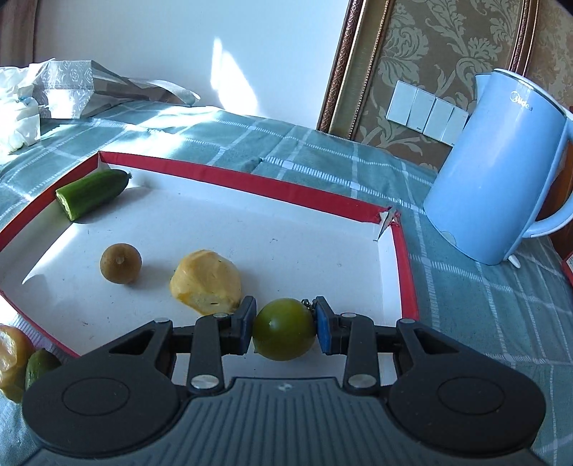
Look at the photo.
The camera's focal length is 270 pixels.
### What's the distance from my viewpoint to the red-rimmed white tray near (x=233, y=179) in inches? Digits only.
9.4

### The green tomato near (x=285, y=329) or the blue kettle near (x=501, y=169): which one is nearer the camera?
green tomato

### need distance the small brown kiwi near (x=120, y=263) to the cut cucumber near (x=93, y=194)
Measure in inches. Digits only.
4.1

### Give me the depth of point (x=366, y=22). Measure in inches. Digits only.
14.5

### Give me the range from the camera to point (x=211, y=210). Measure in inches. Digits only.
9.3

### Has the cut cucumber near (x=93, y=194) got more than 12 inches of space between it and the camera? Yes or no?
No.

